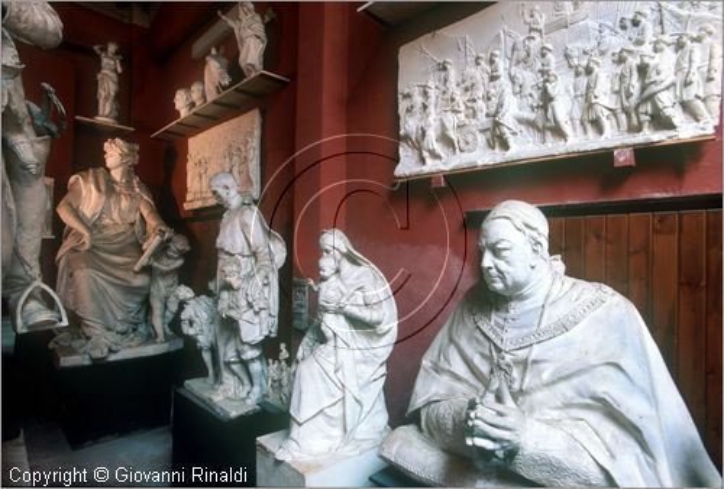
Prompt: How long is the cherub figure at pixel [165, 282] in reality?
Response: 0.6 m

Prompt: I need the length of the seated plaster statue at pixel [342, 359].
Response: 0.7 m

Prompt: Tell me how long the plaster statue of standing man at pixel [246, 288] is, end to end.
Response: 0.9 m

